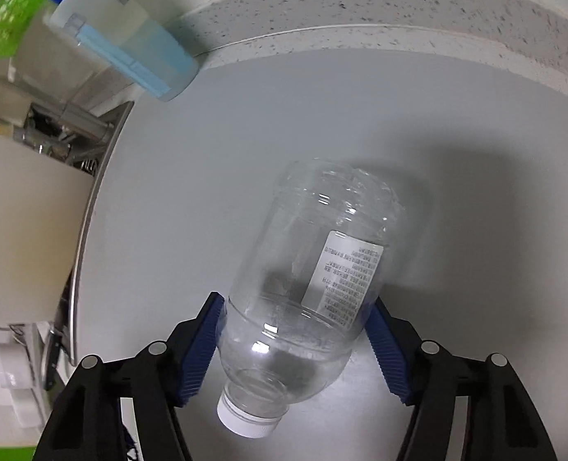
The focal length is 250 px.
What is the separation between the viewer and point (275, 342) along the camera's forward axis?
0.094 metres

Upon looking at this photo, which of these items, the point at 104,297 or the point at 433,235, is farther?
the point at 104,297

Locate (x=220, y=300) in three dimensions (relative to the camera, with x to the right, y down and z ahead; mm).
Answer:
(-29, 31, 108)

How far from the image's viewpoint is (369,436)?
0.334ft

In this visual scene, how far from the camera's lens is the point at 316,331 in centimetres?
9.4

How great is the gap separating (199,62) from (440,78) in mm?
247

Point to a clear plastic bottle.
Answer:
(312, 285)

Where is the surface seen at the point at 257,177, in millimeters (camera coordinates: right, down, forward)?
(-18, -35, 163)

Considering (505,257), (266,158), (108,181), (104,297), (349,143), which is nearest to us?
(505,257)

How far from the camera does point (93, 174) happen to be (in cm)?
30.6

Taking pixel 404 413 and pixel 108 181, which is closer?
pixel 404 413

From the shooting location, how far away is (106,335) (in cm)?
20.5

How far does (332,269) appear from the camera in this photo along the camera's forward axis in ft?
0.320

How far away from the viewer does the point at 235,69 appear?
0.201 meters

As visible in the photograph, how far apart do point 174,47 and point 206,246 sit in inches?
8.14

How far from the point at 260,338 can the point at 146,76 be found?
0.841 feet

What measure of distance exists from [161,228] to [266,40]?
203 millimetres

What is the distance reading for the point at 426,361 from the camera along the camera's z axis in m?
0.064
